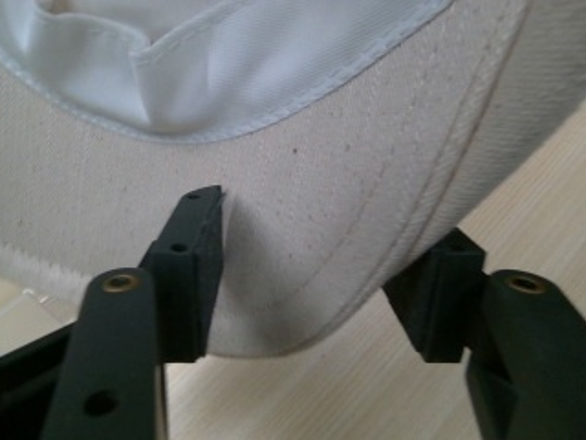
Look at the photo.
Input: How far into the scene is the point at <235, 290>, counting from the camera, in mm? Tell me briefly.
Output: The distance between the lens and the point at <235, 290> is 115 millimetres.
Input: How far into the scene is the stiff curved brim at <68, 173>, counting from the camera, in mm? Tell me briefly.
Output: The distance between the lens and the stiff curved brim at <68, 173> is 136 millimetres.
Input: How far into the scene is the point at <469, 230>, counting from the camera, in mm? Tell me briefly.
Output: The distance between the lens and the point at <469, 230> is 225 millimetres.
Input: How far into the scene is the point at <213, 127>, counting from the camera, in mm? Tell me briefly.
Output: The distance between the lens and the point at <213, 127> is 128 millimetres.
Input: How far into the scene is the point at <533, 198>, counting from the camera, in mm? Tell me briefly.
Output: The distance between the lens and the point at <533, 198> is 231 millimetres.
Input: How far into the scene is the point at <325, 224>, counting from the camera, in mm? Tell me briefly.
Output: The distance between the lens and the point at <325, 224> is 96 millimetres.
